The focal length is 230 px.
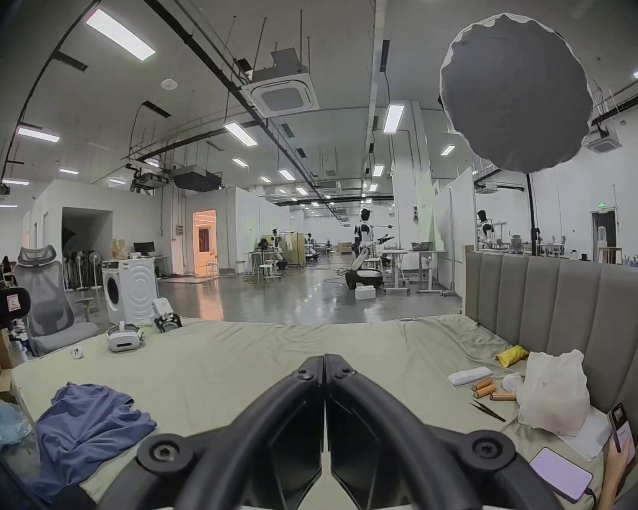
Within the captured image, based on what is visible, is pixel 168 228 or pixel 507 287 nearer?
pixel 507 287

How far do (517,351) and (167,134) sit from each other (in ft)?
30.453

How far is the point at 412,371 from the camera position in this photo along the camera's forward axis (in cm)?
64.3

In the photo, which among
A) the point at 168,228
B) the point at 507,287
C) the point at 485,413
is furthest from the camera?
the point at 168,228

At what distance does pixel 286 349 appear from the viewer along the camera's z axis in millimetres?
882

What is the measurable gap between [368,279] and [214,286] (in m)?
3.836

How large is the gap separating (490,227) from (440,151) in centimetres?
418.9

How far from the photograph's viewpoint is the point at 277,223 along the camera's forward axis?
25.772 ft

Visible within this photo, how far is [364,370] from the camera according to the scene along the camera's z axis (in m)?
0.691

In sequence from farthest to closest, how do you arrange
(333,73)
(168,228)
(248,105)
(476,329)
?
(168,228) → (333,73) → (248,105) → (476,329)

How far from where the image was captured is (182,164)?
678.2cm

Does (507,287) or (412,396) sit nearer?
(412,396)

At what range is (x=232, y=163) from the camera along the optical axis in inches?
298.48

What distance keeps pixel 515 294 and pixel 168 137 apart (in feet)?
30.180

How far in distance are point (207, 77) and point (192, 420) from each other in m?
6.499

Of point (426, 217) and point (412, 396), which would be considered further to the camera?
point (426, 217)

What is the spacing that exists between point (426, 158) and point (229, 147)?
6536 millimetres

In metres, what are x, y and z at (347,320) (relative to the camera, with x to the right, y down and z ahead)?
(0.344, 0.799, 2.688)

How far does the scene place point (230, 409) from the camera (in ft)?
1.618

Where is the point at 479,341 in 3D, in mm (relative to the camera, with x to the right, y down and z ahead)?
(639, 349, 725)

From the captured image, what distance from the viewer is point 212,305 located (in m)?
3.676

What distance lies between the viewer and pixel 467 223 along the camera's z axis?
8.324 ft

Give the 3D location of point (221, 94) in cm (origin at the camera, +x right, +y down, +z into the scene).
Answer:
(-266.1, -433.1, 483.0)
